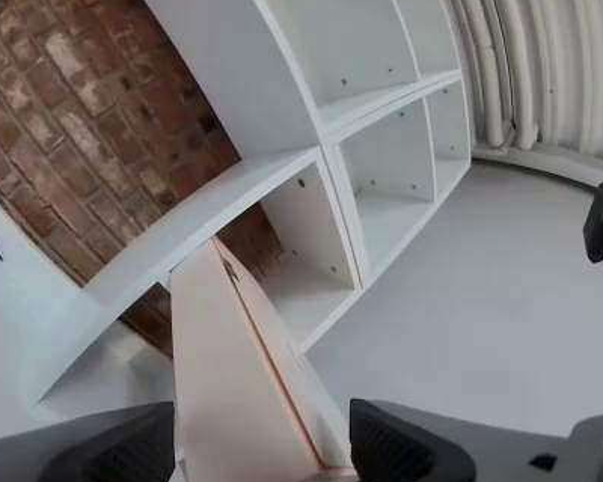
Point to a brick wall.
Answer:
(89,110)

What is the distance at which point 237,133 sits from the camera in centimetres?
42.5

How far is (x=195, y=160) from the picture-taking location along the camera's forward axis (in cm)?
48.2

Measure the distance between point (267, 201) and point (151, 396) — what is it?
1.587 ft

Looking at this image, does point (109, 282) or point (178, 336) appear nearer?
point (178, 336)

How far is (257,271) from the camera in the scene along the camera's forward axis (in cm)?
64.6

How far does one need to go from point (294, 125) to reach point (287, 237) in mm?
260

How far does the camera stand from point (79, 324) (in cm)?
18.2

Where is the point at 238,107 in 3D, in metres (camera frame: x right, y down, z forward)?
(-0.098, -0.230, 0.367)

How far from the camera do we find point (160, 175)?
43.8cm

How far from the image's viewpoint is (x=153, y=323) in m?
0.472

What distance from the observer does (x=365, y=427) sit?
0.197 ft

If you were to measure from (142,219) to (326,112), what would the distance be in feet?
1.374

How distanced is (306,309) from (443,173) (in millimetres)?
591

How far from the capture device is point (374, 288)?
84.6cm

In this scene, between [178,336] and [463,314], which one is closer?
[178,336]

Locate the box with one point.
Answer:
[240,381]

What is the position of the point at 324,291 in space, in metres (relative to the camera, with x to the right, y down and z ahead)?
(0.048, 0.100, 0.451)

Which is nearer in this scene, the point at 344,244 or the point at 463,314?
the point at 344,244
